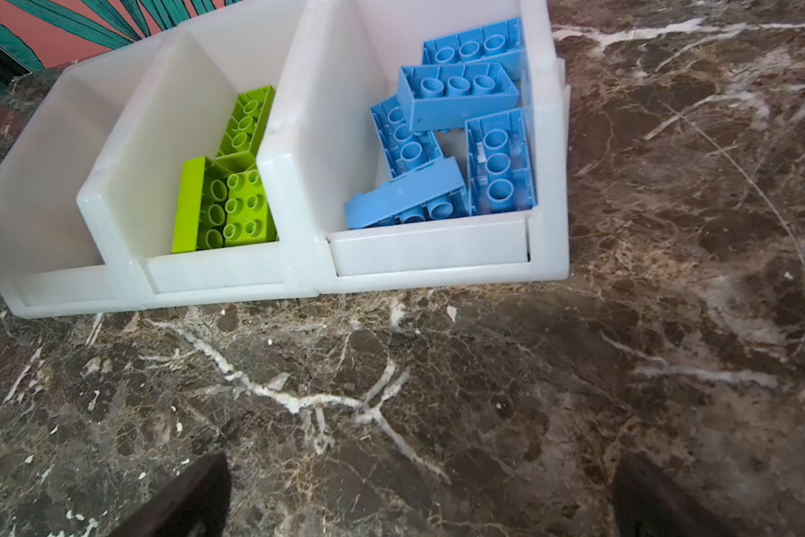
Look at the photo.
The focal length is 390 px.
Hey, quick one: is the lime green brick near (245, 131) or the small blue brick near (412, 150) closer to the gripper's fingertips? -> the small blue brick
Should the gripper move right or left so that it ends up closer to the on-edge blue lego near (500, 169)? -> right
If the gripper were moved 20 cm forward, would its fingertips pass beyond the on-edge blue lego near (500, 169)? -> yes
